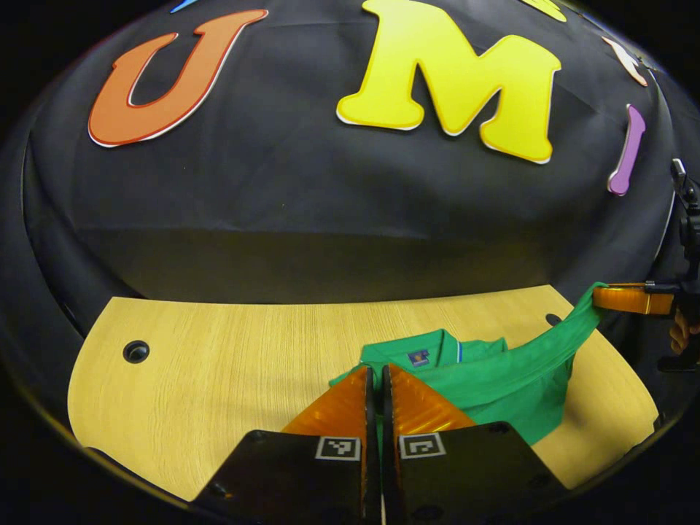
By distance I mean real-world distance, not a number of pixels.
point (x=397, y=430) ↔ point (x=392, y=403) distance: 0.9 inches
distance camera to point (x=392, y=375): 4.7 inches
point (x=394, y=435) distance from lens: 2.5 inches
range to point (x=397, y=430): 2.6 inches
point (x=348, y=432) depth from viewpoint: 2.5 inches
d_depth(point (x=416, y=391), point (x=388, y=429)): 1.1 inches
